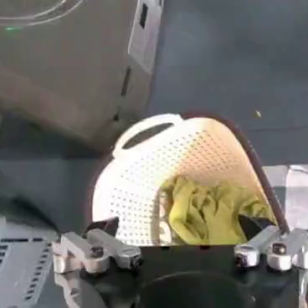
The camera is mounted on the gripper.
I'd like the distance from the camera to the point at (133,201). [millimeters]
around 514 millimeters
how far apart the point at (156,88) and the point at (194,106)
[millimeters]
around 125 millimeters
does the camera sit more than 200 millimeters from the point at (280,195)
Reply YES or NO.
YES
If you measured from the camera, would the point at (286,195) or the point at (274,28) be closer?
the point at (286,195)
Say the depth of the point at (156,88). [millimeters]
around 700 millimeters
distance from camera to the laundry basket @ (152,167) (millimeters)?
around 496 millimeters
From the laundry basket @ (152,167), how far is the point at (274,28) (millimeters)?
around 398 millimeters
